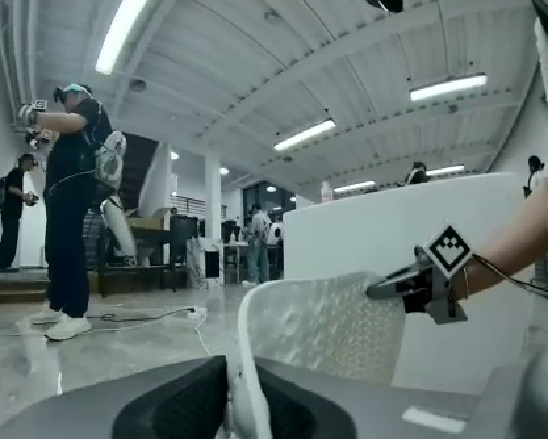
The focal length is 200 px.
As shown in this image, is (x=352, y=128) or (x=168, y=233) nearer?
(x=168, y=233)

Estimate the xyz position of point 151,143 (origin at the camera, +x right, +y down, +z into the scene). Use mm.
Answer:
(-2247, -1564, 3337)

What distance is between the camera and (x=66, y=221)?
0.64m

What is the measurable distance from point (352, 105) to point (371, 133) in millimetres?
963

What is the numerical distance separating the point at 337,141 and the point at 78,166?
176.87 inches

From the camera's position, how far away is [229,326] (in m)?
1.03

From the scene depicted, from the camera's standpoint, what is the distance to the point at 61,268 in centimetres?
60.3

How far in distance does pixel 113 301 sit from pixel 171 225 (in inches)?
74.11

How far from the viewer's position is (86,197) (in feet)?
2.44

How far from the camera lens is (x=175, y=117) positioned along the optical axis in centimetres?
305.3

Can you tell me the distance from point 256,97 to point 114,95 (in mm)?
2059

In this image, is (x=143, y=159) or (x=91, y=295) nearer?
(x=91, y=295)

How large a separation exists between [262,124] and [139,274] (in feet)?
10.85

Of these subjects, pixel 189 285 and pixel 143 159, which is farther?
pixel 143 159

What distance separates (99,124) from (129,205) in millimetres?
3777

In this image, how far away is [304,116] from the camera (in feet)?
11.53

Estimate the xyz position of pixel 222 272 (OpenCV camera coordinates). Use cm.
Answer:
(-81.7, 85.3, 303.8)

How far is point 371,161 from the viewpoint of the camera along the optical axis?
5.24m

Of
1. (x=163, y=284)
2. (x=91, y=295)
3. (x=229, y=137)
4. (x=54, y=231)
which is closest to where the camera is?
(x=54, y=231)

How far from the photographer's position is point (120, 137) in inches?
38.54

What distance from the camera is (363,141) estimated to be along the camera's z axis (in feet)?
14.19

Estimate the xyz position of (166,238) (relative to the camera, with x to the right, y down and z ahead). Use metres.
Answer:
(-1.409, 0.215, 2.351)

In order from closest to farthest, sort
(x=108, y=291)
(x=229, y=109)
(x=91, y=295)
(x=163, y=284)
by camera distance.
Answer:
1. (x=91, y=295)
2. (x=108, y=291)
3. (x=163, y=284)
4. (x=229, y=109)
